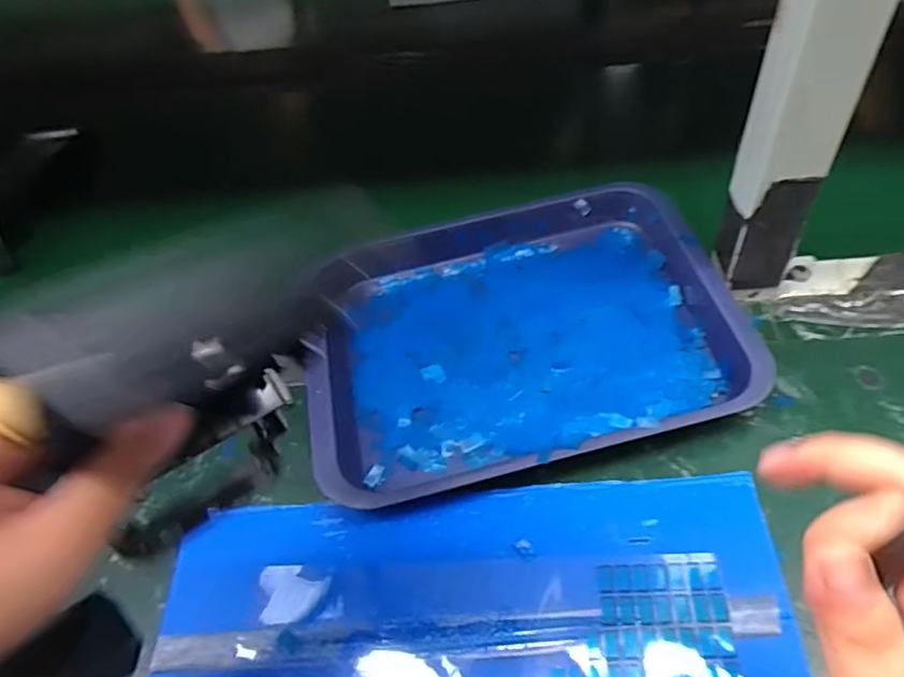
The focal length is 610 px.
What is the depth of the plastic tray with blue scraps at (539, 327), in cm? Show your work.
Edge pixels: (312, 472), (769, 350)
True size ~ 32.8 cm
Size in the image = sqrt((769 - 312)**2 + (472 - 350)**2) = 473 px
Distance = focal length * true size / size in the image = 610 * 32.8 / 473 = 42.3 cm
